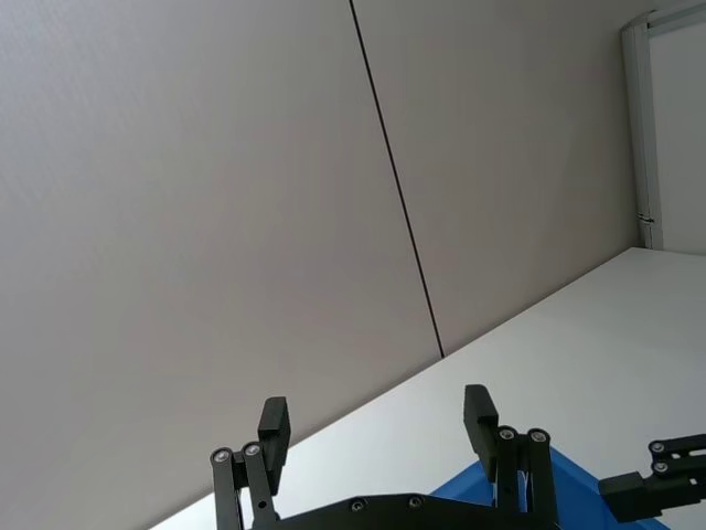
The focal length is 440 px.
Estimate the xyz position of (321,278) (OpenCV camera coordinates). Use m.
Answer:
(-0.040, 0.023, 0.514)

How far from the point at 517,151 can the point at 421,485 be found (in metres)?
0.450

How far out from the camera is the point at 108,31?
389 mm

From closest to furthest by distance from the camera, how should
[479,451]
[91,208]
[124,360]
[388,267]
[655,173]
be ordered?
[479,451] < [91,208] < [124,360] < [388,267] < [655,173]

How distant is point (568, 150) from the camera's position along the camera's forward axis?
0.654 m

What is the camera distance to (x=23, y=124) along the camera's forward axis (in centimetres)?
37.2

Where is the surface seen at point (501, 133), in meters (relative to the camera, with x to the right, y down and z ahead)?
(0.201, -0.173, 0.596)

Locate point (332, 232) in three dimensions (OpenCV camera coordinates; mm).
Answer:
(-26, -31, 512)

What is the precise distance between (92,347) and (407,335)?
36.3 centimetres

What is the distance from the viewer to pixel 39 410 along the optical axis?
1.344 ft

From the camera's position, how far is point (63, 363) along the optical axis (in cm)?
41.2

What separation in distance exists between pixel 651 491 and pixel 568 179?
22.05 inches

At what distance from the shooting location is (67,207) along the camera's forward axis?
15.55 inches

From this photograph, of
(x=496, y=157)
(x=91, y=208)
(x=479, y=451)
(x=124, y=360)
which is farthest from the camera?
(x=496, y=157)

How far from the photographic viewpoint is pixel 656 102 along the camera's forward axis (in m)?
0.633

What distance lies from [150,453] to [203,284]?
189mm

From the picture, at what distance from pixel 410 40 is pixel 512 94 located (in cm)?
17.1

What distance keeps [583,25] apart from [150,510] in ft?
2.762

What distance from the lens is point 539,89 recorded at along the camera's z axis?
61.4 cm

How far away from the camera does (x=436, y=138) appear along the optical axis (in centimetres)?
55.3

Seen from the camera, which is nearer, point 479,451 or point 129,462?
point 479,451
